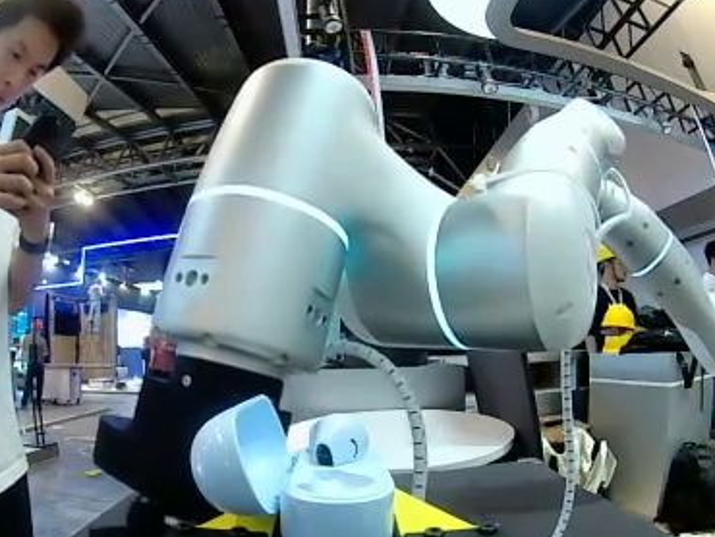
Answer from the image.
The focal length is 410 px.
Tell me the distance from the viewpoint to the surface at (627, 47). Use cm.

approximately 284.1 centimetres

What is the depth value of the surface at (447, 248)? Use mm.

approximately 244 millimetres

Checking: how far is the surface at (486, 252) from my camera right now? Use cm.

approximately 23.0 centimetres

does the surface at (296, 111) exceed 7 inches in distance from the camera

yes

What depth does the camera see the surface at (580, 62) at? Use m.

approximately 2.461 metres

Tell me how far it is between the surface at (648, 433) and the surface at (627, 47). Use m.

approximately 3.456 metres

